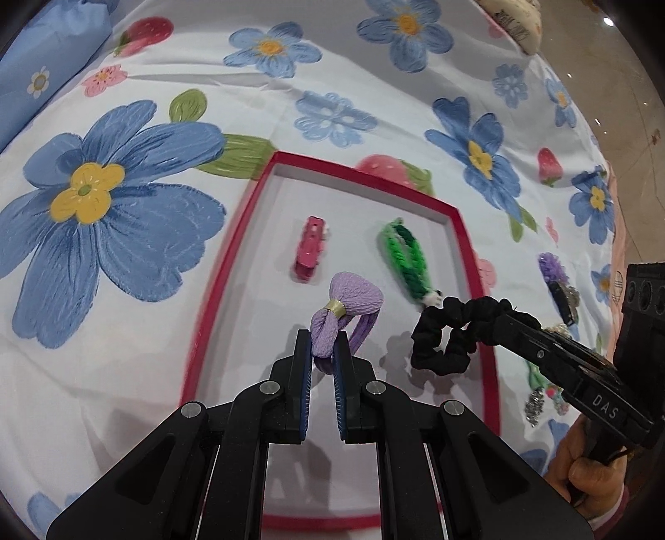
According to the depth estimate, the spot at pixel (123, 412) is 0.10 m from the camera.
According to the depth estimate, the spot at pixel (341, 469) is 0.13 m from the camera.
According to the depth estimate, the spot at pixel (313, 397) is 0.15 m from the camera.
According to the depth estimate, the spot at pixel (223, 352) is 0.15 m from the camera.
